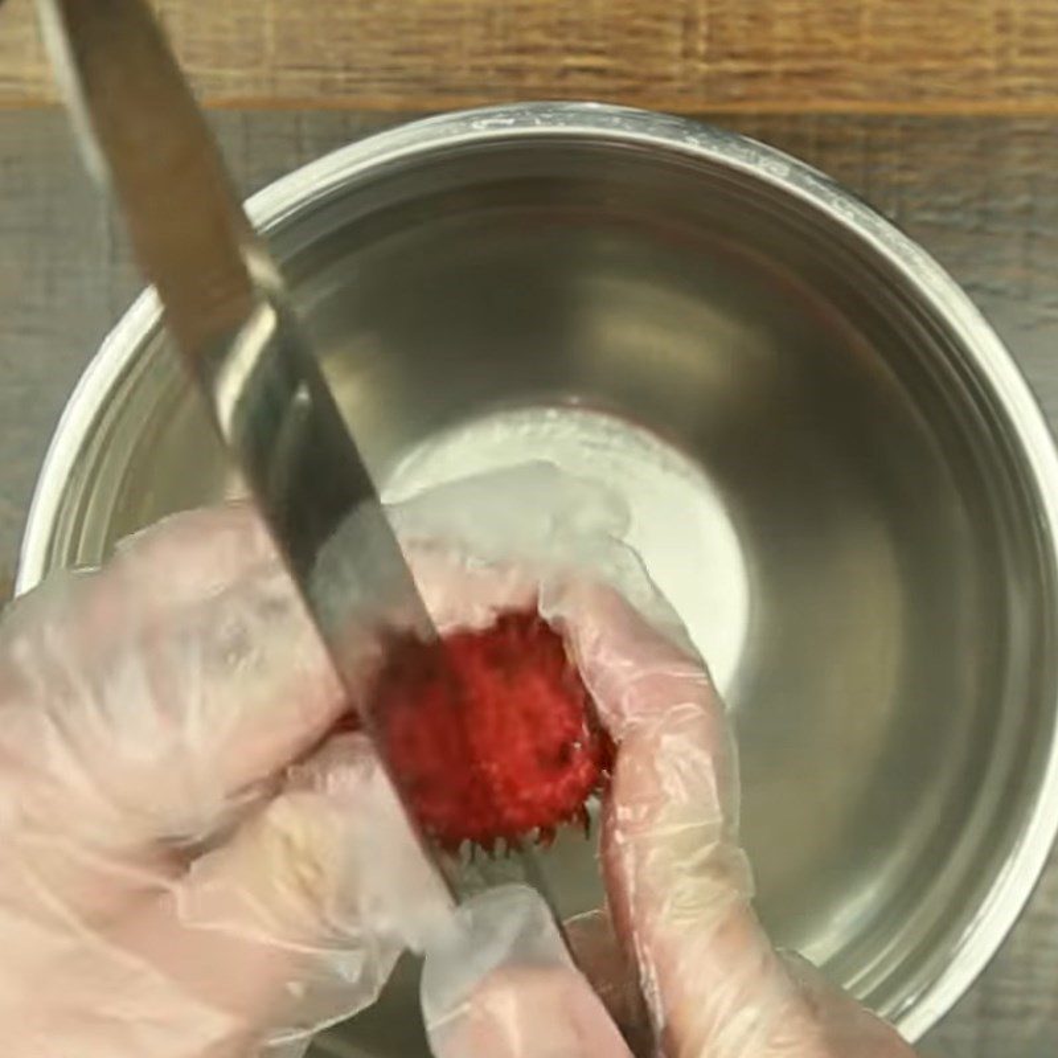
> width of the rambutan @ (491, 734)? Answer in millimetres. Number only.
43
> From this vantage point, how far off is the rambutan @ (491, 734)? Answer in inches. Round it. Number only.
17
